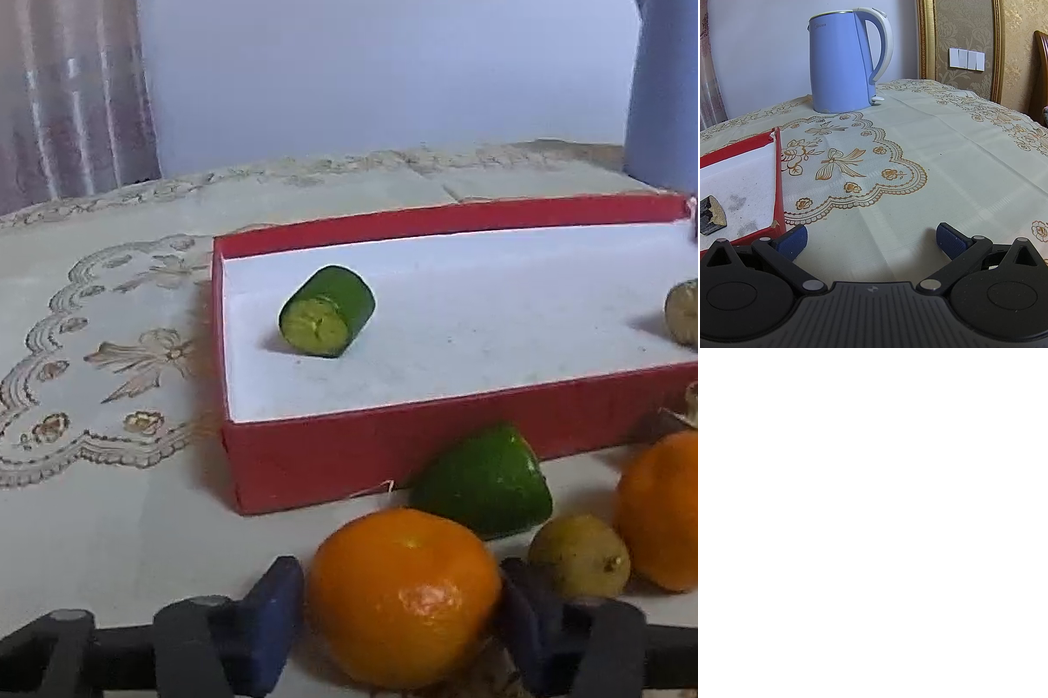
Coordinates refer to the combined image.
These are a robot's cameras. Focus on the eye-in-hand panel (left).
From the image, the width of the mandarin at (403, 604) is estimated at 4 centimeters.
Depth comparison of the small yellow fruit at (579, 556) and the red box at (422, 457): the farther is the red box.
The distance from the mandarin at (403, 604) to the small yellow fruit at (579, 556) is 5 centimeters.
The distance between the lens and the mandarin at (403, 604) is 12 centimeters.
